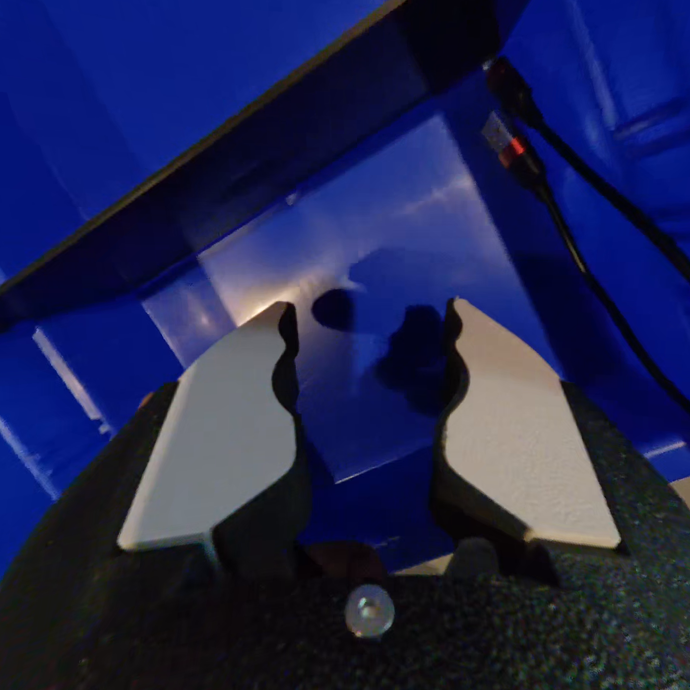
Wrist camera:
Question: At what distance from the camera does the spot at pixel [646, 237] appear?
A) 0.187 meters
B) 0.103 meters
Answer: B)

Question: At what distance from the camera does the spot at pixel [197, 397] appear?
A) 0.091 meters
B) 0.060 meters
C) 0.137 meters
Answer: A)

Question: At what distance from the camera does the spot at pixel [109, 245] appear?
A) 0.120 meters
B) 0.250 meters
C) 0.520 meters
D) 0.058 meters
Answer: A)

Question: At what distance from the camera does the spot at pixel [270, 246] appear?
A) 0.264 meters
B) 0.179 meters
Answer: B)

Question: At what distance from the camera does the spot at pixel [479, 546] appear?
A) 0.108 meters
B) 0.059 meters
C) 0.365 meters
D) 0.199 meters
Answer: B)

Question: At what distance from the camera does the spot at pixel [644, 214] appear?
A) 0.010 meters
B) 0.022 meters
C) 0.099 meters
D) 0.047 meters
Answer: C)

